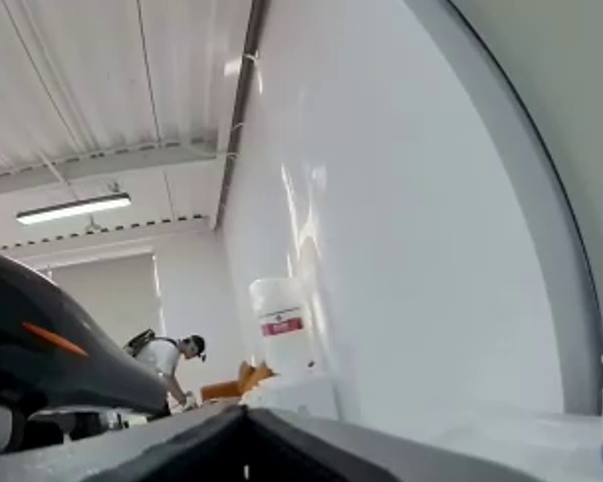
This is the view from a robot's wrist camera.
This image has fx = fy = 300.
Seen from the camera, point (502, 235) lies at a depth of 0.57 m.
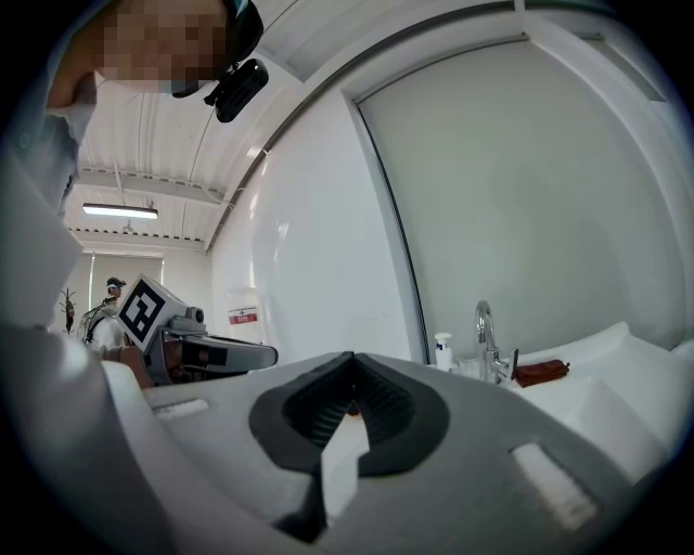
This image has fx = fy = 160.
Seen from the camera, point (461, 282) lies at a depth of 0.58 m.
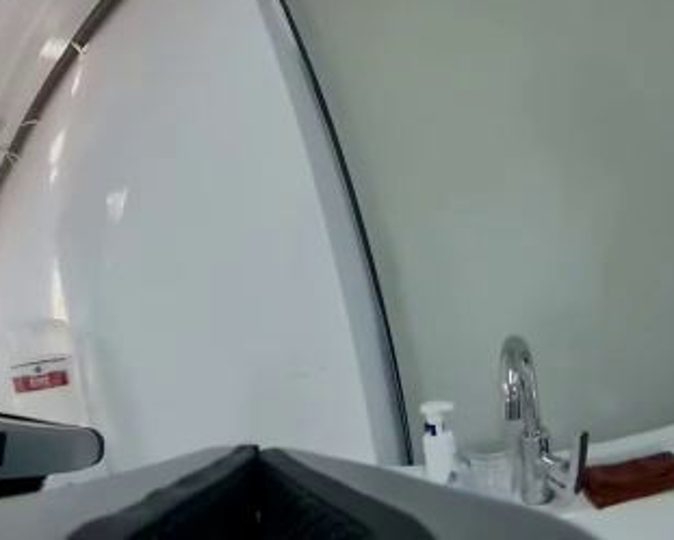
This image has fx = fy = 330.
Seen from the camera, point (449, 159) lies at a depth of 0.72 m.
